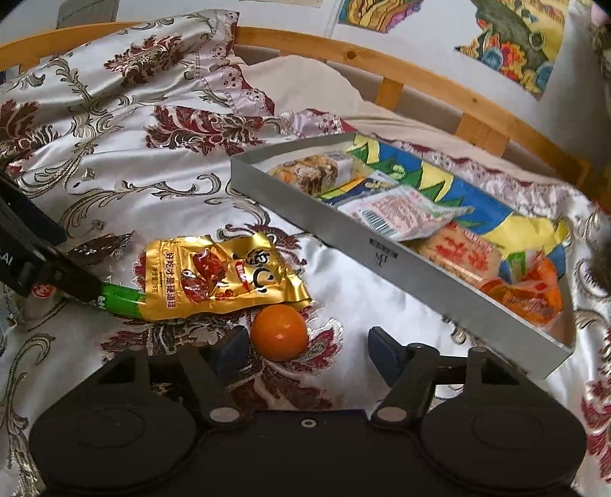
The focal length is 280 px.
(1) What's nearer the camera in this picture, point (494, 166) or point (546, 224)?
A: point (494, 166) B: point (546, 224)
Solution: B: point (546, 224)
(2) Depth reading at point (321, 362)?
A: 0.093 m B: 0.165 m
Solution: B: 0.165 m
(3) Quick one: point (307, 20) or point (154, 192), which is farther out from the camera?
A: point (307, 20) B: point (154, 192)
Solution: A: point (307, 20)
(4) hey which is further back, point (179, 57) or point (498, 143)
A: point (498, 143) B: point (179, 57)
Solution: A: point (498, 143)
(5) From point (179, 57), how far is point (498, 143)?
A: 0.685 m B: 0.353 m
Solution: A: 0.685 m
